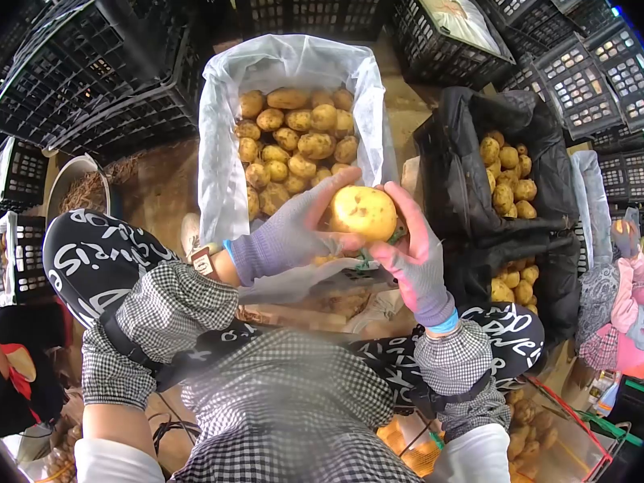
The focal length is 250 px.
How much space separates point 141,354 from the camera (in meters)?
0.197

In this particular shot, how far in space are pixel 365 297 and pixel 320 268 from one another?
300 mm

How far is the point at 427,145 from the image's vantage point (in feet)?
2.131

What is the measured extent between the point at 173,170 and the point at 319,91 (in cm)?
49.1

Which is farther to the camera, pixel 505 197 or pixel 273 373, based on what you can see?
pixel 505 197

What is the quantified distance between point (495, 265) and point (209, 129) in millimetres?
618

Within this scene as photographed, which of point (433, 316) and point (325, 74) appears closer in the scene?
point (433, 316)

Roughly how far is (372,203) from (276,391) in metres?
0.282

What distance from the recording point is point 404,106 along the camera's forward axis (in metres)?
0.761

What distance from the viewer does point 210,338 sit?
331 mm

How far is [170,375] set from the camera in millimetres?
238

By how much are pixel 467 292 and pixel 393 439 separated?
0.502 meters

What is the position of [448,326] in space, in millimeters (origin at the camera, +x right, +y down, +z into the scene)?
(157, 105, 268)

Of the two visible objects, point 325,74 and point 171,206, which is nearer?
point 325,74

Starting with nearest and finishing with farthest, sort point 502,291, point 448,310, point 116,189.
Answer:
point 448,310, point 502,291, point 116,189

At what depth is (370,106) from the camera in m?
0.425

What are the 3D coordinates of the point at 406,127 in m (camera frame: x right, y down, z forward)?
(0.283, -0.386, 0.741)

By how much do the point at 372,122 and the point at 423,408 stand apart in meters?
0.503

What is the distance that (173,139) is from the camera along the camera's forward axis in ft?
2.028

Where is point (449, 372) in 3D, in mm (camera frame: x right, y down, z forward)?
(173, 175, 269)

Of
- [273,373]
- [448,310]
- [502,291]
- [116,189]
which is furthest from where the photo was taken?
[116,189]

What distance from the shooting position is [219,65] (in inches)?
14.70

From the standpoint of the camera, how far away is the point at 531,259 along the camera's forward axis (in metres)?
0.658
